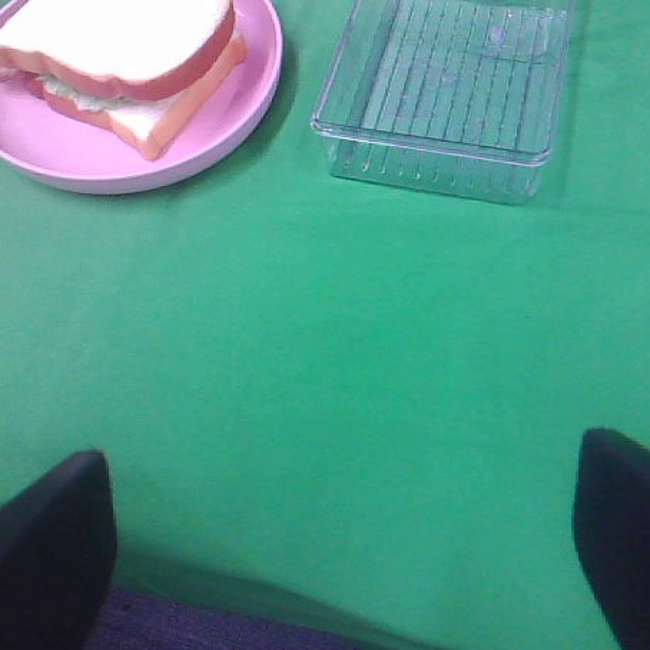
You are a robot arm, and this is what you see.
<question>Estimate the sideways and vertical offset of the round pink plate located at (x=32, y=146) from the gripper's line of sight.
A) 17 cm left, 1 cm up B) 17 cm right, 1 cm up</question>
<answer>A)</answer>
<question>What forward distance along the gripper's axis separates the fingertips from the round pink plate located at (x=32, y=146)?
A) 34 cm B) 61 cm C) 107 cm D) 189 cm</question>
<answer>A)</answer>
<question>The stacked toy sandwich located at (x=118, y=60): does the gripper go up or down in its camera picture to point straight at it?
A) down B) up</question>
<answer>B)</answer>
<question>For alignment with the stacked toy sandwich located at (x=118, y=60), would you move the gripper left or right?
A) left B) right</question>
<answer>A)</answer>
